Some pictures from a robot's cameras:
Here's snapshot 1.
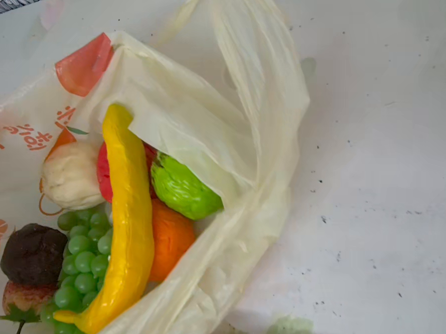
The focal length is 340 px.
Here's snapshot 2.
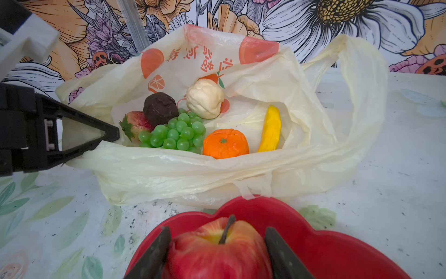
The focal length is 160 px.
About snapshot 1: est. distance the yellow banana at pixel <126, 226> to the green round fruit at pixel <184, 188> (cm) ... 5.1
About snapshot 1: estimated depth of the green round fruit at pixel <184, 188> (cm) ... 27.0
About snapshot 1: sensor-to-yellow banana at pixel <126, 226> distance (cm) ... 26.2
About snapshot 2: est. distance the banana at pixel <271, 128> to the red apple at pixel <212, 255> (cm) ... 19.7
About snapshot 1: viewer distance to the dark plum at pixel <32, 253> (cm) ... 31.7
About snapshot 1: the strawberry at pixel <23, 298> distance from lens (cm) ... 31.9
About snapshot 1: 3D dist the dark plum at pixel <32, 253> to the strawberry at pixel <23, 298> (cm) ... 4.1
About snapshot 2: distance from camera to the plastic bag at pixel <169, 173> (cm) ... 15.7
